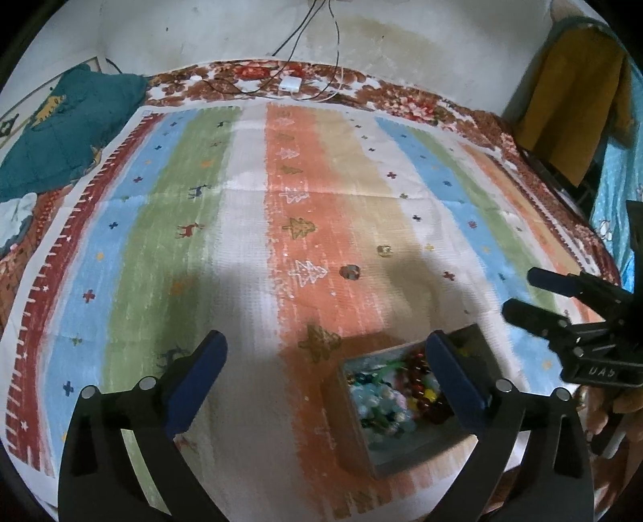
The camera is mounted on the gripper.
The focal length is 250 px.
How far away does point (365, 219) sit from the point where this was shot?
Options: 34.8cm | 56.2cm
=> 34.8cm
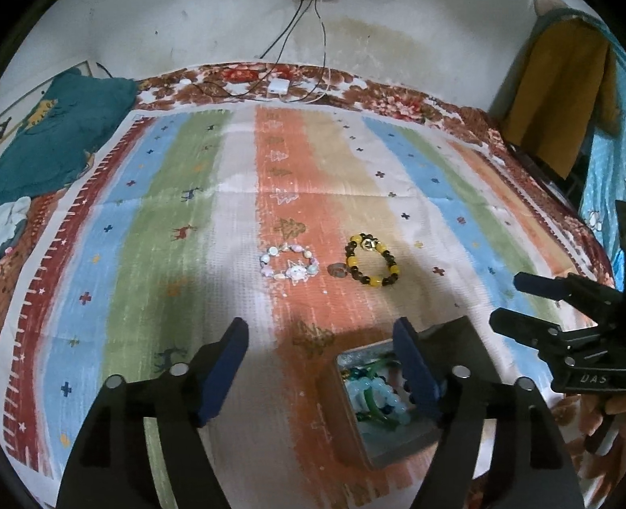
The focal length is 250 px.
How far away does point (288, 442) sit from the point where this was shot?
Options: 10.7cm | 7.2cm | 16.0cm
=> 16.0cm
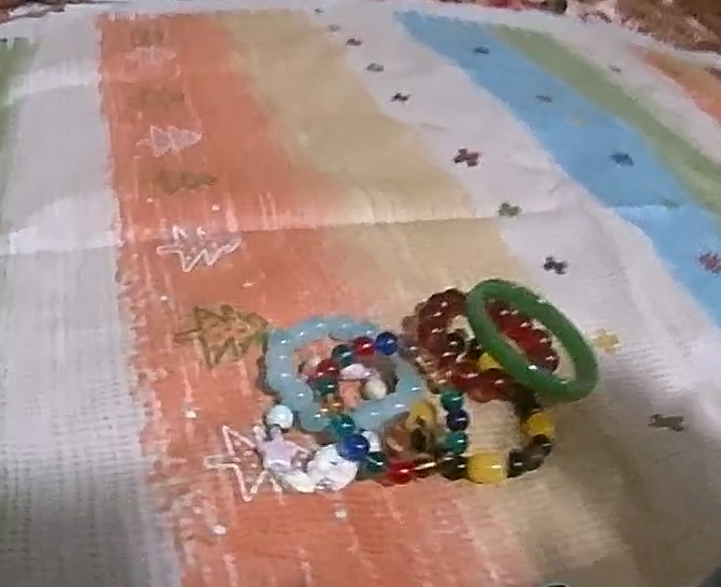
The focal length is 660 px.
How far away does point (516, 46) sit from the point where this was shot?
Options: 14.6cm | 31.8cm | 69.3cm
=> 69.3cm
